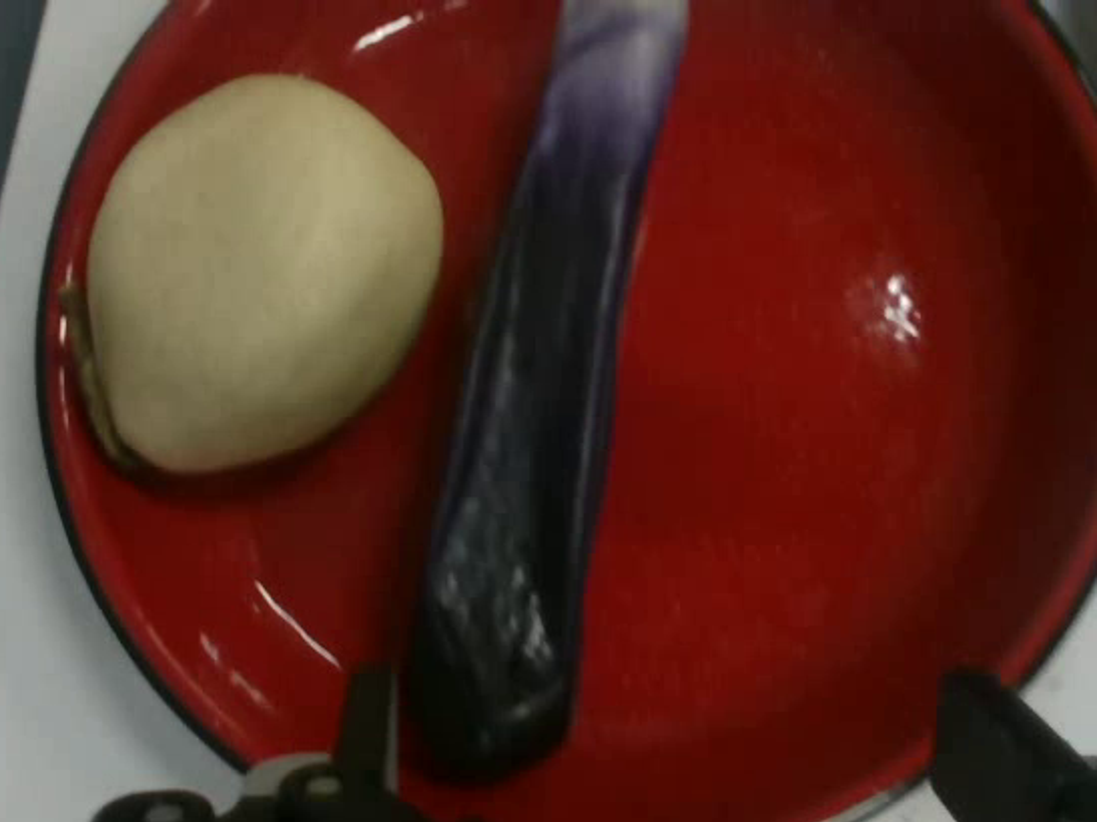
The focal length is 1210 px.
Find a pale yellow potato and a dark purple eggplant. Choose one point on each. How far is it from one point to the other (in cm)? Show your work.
Pale yellow potato: at (259, 271), depth ≈ 24.8 cm
Dark purple eggplant: at (536, 462), depth ≈ 25.8 cm
Difference in the image plane ≈ 6.9 cm
Depth difference = 25.8 - 24.8 = 1.0 cm
Total distance = sqrt(difference in the image plane^2 + depth difference^2) = sqrt(6.9^2 + 1.0^2) = 7.0 cm
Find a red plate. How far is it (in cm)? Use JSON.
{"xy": [817, 401], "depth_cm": 28.8}
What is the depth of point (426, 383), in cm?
29.9
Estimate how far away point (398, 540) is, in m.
0.294
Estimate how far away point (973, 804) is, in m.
0.156
